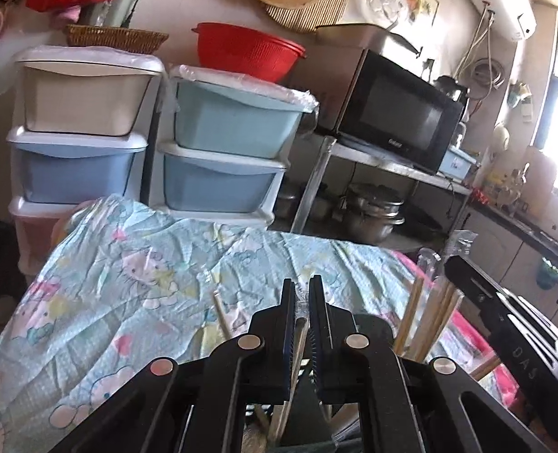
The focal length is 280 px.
please estimate depth for the dark slotted utensil holder located at (x=305, y=423)
No need to be exact.
Depth: 152 millimetres.
In the actual world, the dark slotted utensil holder located at (x=305, y=423) is how far from the light-blue cartoon cloth located at (x=126, y=296)? No need to be exact.
Estimated: 276 millimetres.
Figure out whether the surface at (x=340, y=191) or the light-blue cartoon cloth located at (x=126, y=296) is nearer the camera.
Pretty sure it's the light-blue cartoon cloth located at (x=126, y=296).
Next, the distance between the surface at (x=310, y=67) and the surface at (x=442, y=175). No need to be exact.
approx 816 millimetres
Find the distance between the surface at (x=322, y=158) and the surface at (x=340, y=191). No need to be exact.
It's about 573 millimetres.
